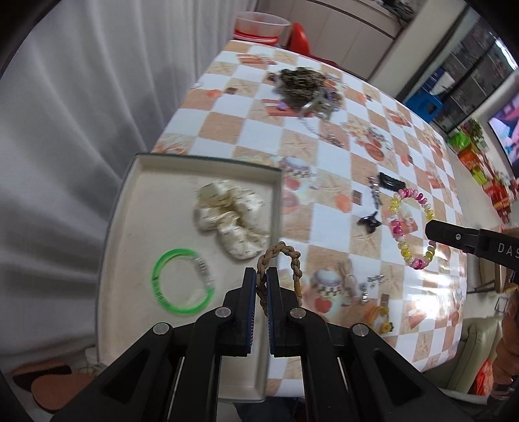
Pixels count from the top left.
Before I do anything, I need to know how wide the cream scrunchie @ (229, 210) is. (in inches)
Approx. 2.9 in
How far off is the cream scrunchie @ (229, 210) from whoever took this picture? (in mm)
Approx. 233 mm
